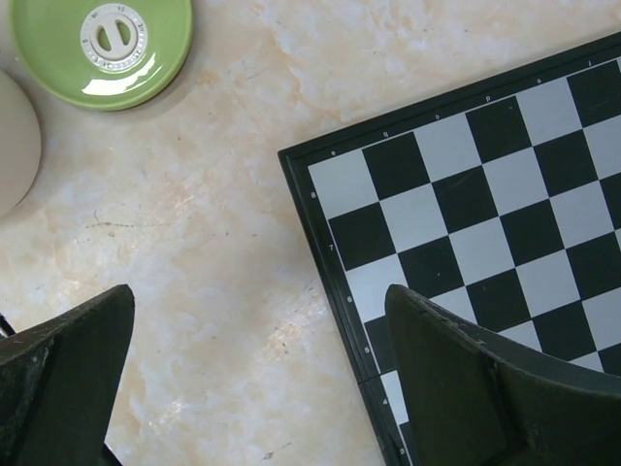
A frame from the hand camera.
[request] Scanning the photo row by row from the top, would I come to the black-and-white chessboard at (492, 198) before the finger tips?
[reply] yes
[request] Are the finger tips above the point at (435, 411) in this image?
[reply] yes
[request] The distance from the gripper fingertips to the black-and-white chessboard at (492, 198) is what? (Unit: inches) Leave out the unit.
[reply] 7.7
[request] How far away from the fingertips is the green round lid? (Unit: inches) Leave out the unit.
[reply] 8.3
